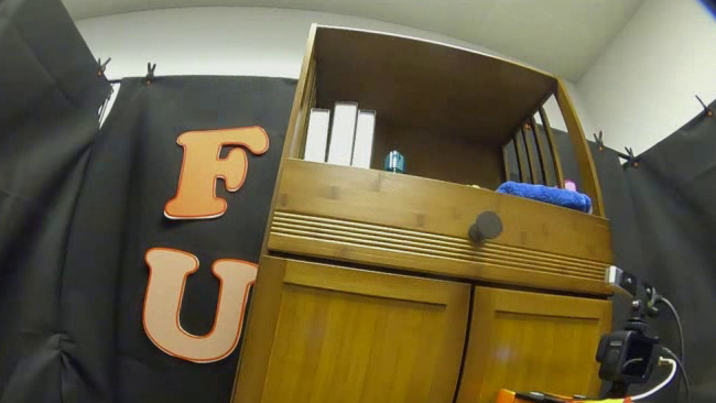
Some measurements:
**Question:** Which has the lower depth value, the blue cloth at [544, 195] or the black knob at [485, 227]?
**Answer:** the black knob

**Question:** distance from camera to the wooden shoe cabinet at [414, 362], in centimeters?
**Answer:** around 40.9 centimeters

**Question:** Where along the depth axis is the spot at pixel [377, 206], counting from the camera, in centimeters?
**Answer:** around 48.4 centimeters

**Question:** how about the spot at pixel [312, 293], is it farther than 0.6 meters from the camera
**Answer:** no

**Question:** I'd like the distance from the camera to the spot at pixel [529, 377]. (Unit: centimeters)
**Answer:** around 42.4 centimeters

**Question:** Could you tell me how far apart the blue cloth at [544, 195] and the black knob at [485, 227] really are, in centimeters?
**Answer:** around 19.5 centimeters

